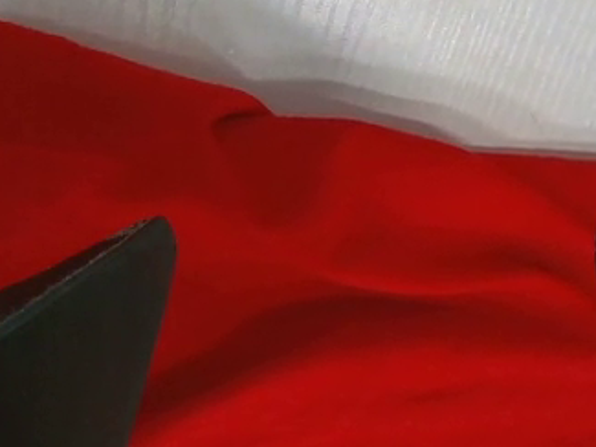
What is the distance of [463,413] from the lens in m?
0.256

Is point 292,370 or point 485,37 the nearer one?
point 485,37

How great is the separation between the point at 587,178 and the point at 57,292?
0.179 metres

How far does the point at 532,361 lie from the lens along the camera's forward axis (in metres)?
0.255

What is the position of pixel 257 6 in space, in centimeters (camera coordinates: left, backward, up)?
(1.0, -17.3, 5.3)

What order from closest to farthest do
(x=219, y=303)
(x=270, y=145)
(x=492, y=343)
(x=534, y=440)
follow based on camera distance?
(x=270, y=145)
(x=219, y=303)
(x=492, y=343)
(x=534, y=440)

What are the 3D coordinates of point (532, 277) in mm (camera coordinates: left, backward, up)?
(-79, -238, -18)

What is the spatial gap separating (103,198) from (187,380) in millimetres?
62

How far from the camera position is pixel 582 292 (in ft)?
0.808

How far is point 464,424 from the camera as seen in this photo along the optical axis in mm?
259

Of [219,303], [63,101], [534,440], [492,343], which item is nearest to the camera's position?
[63,101]

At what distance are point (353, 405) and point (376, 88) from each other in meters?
0.104

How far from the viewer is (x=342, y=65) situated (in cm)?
18.7

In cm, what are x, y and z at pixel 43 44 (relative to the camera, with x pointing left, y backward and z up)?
(5.4, -15.7, 3.8)

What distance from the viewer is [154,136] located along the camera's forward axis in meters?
0.173

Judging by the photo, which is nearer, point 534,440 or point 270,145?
point 270,145

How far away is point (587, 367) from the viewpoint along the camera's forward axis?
0.870 ft

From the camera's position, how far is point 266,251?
196 mm

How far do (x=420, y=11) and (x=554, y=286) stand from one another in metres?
0.111

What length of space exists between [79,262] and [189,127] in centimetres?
6.1

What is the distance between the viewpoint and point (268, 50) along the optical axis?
0.179 m

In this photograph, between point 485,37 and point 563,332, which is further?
point 563,332

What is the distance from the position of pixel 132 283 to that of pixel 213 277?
0.212 feet
